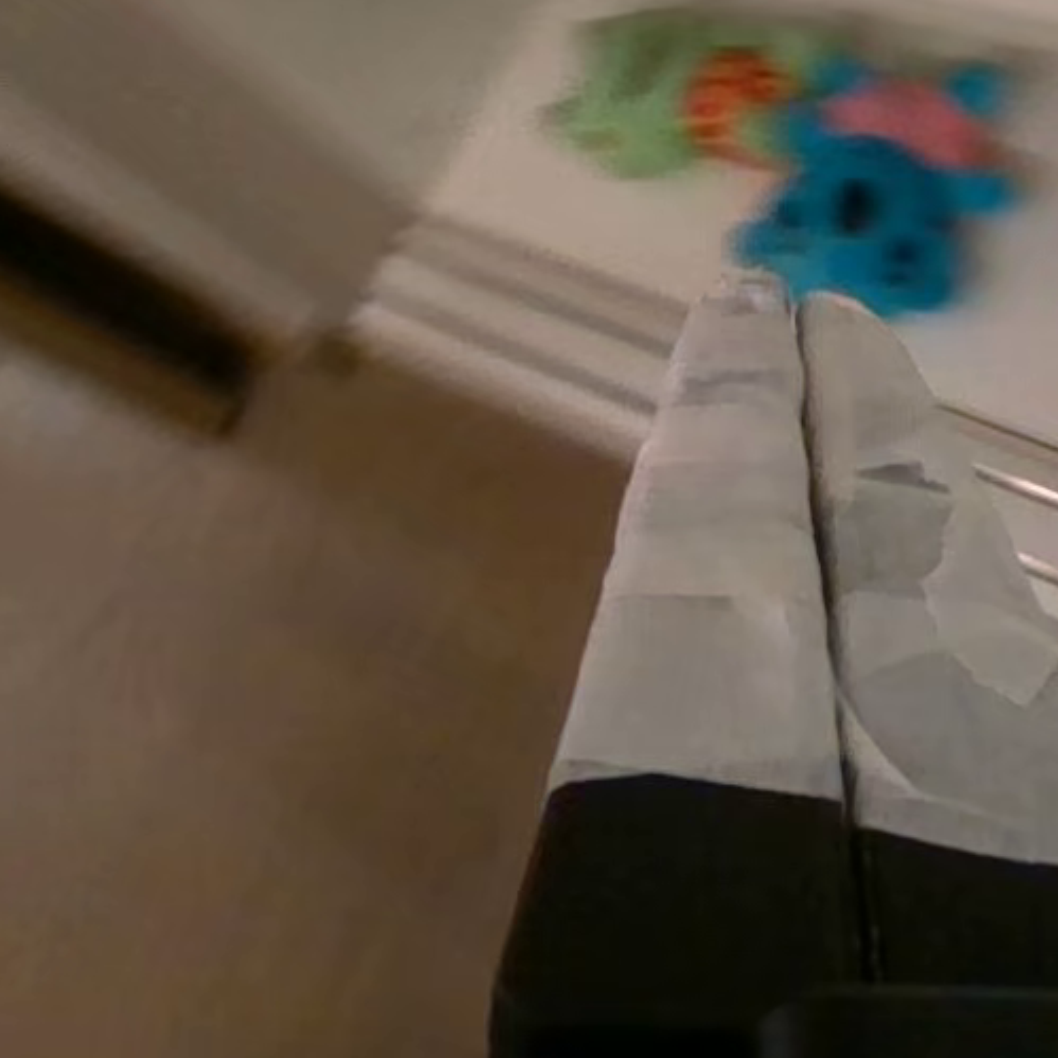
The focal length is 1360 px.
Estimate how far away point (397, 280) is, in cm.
106.2
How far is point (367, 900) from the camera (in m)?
0.98
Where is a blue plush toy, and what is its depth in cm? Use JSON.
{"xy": [855, 232], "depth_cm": 82.8}
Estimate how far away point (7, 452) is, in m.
1.26
